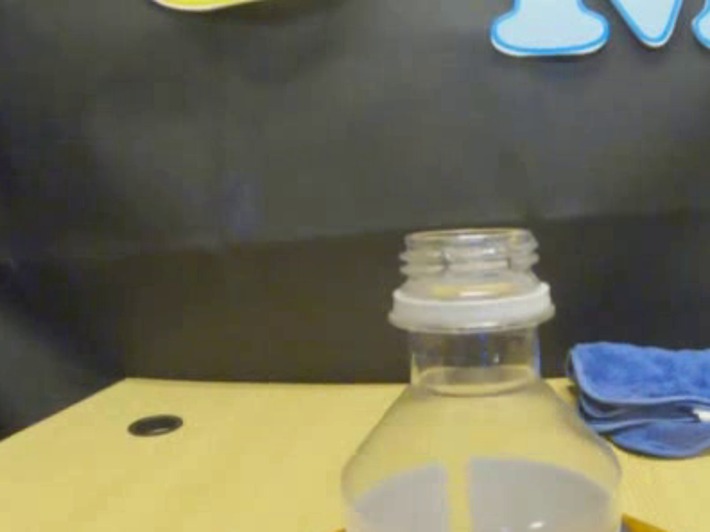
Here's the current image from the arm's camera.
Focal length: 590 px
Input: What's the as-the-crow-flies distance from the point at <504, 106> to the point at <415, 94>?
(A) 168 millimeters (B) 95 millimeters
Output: B
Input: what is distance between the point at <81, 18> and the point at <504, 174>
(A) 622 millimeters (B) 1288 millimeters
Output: A
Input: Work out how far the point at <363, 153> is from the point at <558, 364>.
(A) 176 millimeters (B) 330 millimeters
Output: B
